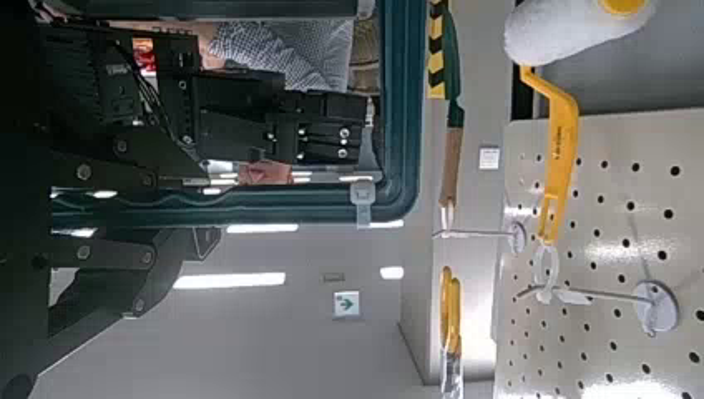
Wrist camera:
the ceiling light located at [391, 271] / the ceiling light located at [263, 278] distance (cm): 130.4
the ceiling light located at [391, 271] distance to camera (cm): 358.8
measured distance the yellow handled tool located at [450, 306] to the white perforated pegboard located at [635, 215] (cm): 20.5
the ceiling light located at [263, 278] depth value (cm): 368.9
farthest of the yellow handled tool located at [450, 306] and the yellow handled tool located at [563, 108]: yellow handled tool located at [450, 306]
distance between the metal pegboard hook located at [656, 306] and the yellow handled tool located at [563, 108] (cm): 15.7
